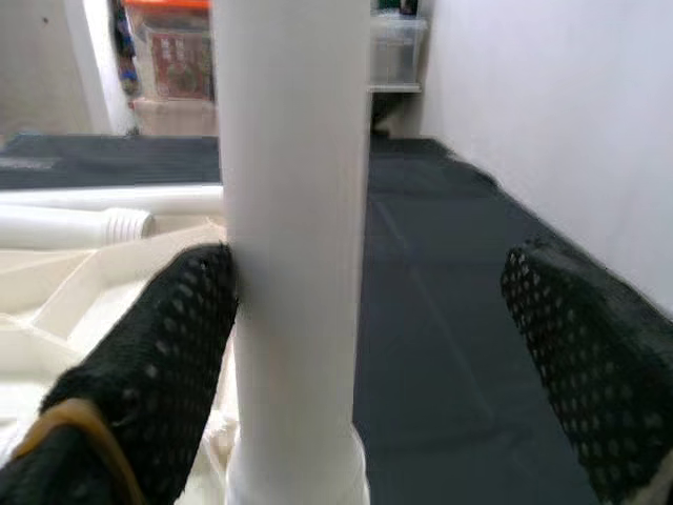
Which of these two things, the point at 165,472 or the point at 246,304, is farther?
the point at 246,304

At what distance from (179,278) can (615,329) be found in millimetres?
69

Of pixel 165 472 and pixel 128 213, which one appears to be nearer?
pixel 165 472

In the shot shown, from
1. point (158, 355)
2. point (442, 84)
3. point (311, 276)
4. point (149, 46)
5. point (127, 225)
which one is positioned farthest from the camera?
point (149, 46)

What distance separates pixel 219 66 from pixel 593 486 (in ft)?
0.315

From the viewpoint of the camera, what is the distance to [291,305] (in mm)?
91

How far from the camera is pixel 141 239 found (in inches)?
13.46

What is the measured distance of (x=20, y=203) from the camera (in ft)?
1.217

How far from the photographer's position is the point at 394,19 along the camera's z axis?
0.900 metres

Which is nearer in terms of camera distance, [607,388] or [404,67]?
[607,388]

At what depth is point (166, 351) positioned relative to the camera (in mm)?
63

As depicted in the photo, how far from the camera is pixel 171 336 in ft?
0.212

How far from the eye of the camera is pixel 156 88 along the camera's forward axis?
121.9cm

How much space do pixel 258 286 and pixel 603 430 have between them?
6.6cm

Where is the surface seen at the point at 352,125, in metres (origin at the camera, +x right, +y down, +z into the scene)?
(0.003, -0.023, 0.082)

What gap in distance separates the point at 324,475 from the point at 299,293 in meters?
0.052

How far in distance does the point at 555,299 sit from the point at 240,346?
0.224ft

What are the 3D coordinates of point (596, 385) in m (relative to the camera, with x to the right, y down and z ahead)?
(0.040, 0.021, 0.065)

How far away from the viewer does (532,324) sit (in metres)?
0.084

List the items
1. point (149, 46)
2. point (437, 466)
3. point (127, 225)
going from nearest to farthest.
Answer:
1. point (437, 466)
2. point (127, 225)
3. point (149, 46)

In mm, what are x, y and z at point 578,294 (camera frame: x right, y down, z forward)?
(40, 7, 71)

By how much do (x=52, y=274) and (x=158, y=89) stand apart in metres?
1.073

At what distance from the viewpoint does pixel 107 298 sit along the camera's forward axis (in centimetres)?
30.7
